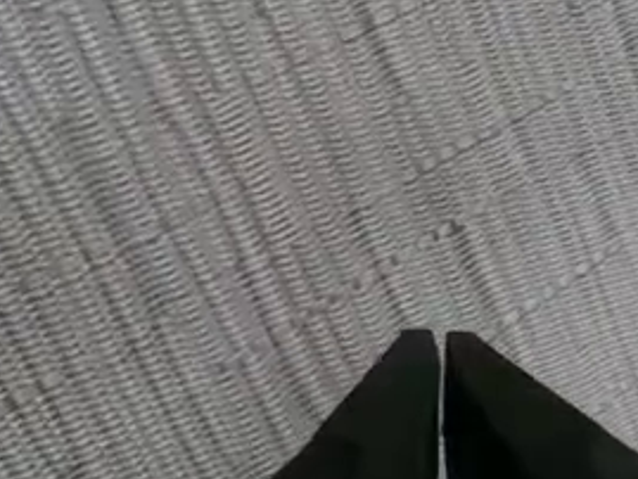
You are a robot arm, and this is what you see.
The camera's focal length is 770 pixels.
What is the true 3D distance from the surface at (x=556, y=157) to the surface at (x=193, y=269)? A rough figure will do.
0.08 meters
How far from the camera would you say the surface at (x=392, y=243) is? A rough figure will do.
0.14 meters
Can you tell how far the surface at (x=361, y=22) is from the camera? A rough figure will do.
0.14 meters
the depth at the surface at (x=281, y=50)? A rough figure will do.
0.13 meters
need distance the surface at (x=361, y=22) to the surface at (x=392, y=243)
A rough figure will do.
0.04 meters
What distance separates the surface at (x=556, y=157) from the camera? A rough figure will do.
0.15 meters
